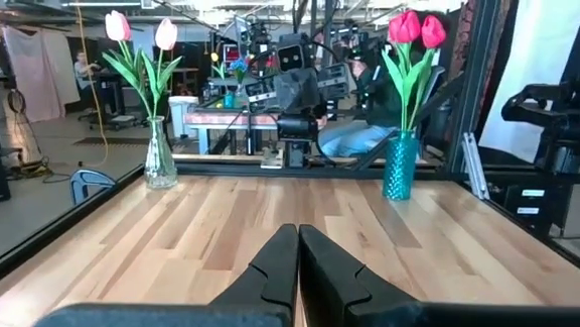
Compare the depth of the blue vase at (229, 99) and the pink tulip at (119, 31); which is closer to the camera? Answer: the pink tulip
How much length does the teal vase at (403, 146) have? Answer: 5.1 inches
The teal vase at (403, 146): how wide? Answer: 2.1 inches
